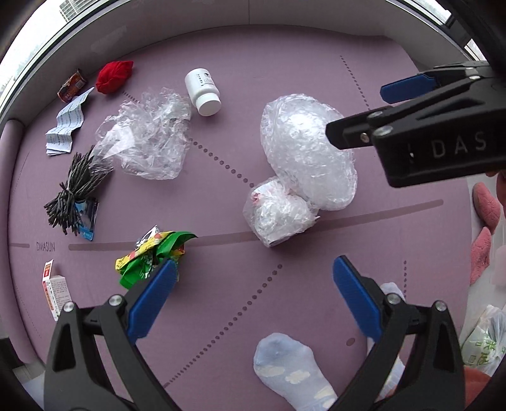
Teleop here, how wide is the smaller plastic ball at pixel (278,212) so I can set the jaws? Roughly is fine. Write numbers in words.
Six centimetres

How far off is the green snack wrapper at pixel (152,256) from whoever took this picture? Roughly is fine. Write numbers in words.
Nineteen centimetres

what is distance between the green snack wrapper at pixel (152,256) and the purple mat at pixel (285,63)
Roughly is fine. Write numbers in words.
Thirty-seven centimetres

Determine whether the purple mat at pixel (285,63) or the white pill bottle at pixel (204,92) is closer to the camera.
The white pill bottle

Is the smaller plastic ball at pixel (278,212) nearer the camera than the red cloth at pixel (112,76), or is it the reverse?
The smaller plastic ball

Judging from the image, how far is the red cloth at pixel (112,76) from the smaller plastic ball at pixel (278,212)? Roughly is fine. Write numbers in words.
Forty-two centimetres

